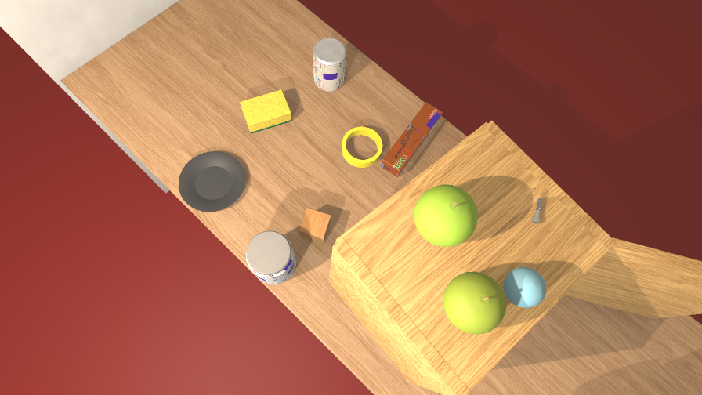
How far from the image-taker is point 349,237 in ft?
1.88

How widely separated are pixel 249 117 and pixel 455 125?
1174mm

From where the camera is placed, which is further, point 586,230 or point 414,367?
point 414,367

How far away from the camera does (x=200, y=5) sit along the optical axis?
1093mm

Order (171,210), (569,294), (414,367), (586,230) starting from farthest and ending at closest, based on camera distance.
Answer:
1. (171,210)
2. (569,294)
3. (414,367)
4. (586,230)

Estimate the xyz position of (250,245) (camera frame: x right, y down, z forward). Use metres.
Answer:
(-0.186, 0.089, 0.777)

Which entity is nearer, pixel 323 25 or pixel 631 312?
pixel 631 312

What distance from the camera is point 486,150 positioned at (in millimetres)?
632

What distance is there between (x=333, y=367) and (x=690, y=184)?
5.681 ft

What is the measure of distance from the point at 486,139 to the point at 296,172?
0.45m

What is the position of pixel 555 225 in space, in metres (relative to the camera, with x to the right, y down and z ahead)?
(0.290, 0.039, 0.598)

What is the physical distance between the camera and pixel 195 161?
0.93m

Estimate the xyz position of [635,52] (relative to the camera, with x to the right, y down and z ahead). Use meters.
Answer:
(1.413, -0.717, 2.090)

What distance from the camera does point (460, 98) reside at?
193.0 centimetres

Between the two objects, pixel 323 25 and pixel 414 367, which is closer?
pixel 414 367

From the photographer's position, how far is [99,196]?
1662 millimetres

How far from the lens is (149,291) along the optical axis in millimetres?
1552

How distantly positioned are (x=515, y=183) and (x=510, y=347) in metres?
0.23

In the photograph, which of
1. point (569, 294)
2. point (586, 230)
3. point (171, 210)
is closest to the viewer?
point (586, 230)

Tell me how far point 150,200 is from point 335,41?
1109 millimetres

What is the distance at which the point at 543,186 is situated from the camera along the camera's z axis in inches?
24.33

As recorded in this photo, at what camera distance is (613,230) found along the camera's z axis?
175.7 cm

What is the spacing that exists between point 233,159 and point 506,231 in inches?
23.89
